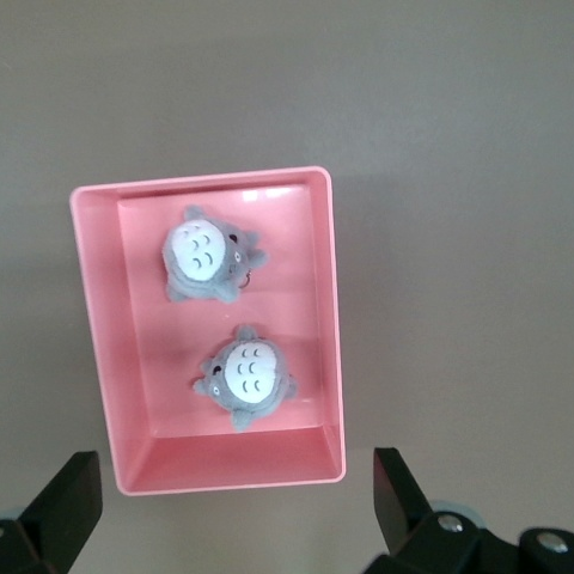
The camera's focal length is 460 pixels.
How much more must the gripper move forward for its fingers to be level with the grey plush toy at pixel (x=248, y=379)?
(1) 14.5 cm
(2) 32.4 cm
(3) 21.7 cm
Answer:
(2)
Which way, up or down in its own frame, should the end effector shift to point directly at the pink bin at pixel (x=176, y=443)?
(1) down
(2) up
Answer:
(1)
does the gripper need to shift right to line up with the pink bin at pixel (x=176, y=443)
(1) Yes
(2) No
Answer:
(2)
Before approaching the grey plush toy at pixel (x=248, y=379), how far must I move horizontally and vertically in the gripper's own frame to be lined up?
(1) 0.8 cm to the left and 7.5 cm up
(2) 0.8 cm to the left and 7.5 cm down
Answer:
(2)
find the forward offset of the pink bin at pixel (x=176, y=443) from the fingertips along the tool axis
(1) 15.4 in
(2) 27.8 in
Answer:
(1)
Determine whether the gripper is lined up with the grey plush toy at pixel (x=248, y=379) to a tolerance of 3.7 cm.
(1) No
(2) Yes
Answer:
(1)
